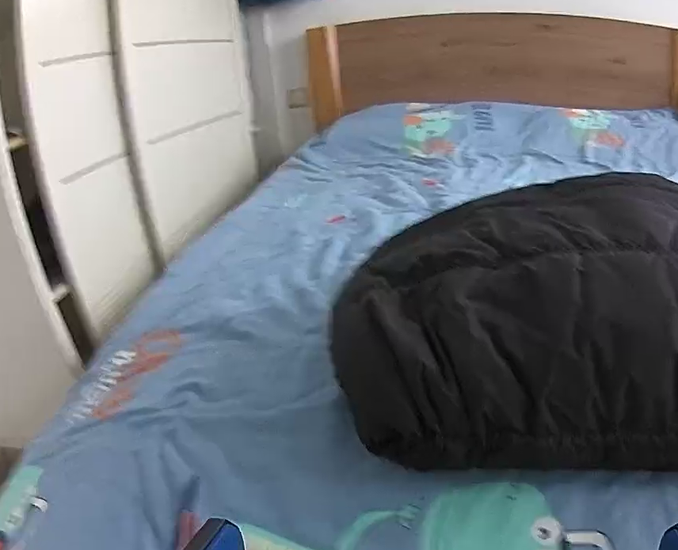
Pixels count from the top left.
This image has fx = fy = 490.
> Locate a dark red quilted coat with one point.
dark red quilted coat not visible
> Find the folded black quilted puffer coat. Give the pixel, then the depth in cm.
599,324, 30 centimeters
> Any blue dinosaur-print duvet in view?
yes
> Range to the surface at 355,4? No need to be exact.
180 centimeters
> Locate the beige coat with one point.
not in the image
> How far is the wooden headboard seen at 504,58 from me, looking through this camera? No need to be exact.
170 centimeters
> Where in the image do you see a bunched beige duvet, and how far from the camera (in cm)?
bunched beige duvet not visible
